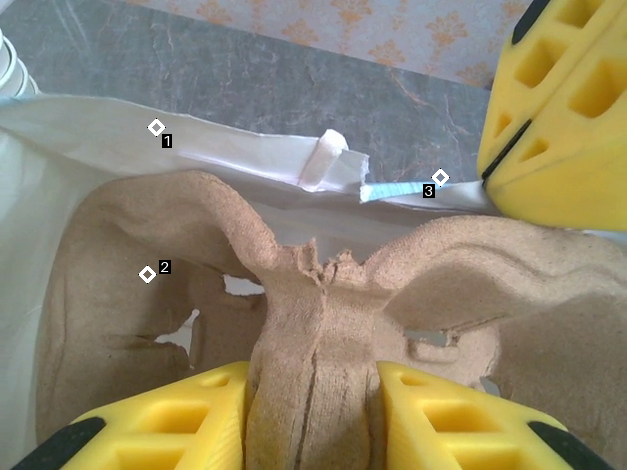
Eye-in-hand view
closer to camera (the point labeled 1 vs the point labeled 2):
The point labeled 1
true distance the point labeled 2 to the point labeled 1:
5cm
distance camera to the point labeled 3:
47cm
